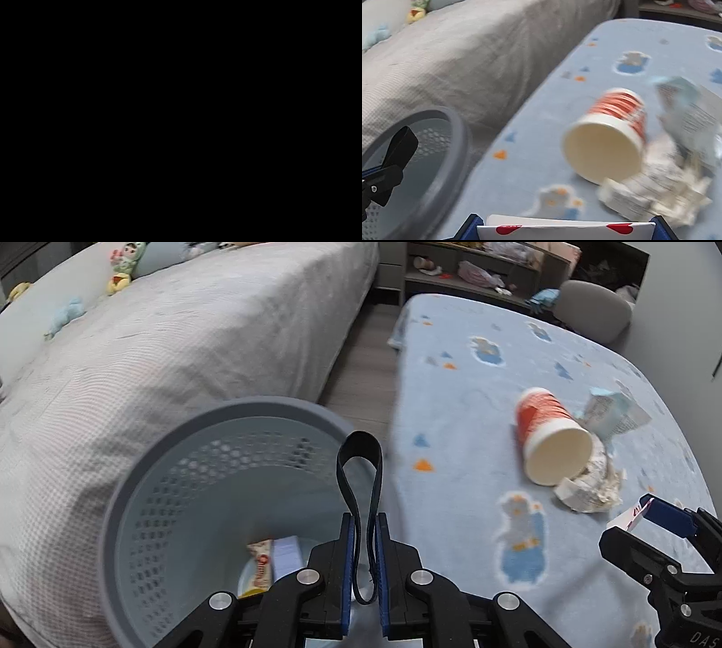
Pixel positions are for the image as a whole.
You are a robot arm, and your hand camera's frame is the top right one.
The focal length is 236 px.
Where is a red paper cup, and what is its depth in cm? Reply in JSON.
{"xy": [610, 139], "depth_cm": 18.0}
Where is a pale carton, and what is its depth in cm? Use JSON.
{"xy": [692, 116], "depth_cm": 15.0}
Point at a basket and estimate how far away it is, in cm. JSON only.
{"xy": [458, 143], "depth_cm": 25.2}
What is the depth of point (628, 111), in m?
0.198
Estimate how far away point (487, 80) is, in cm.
55.6
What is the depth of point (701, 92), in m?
0.138
